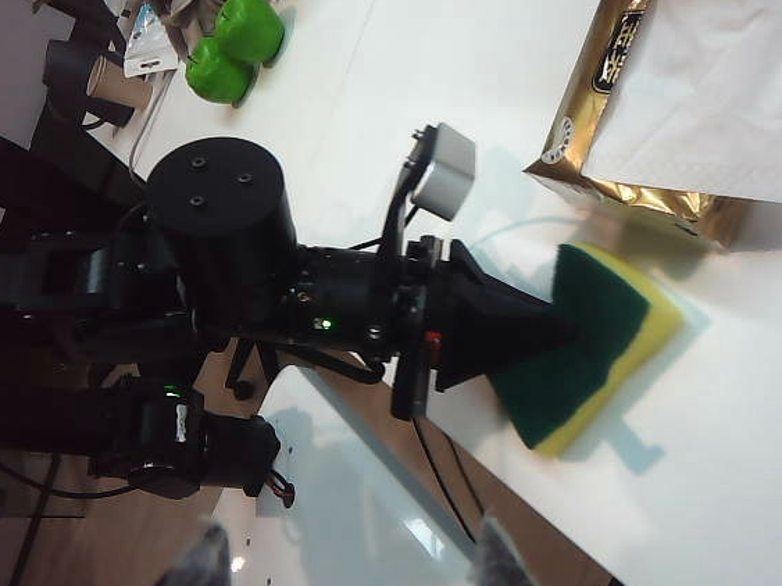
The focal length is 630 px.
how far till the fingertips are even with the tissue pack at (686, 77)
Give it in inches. 8.7
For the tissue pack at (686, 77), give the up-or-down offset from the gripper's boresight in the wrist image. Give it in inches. up: 0.6
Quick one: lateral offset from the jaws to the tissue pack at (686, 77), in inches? right: 4.8
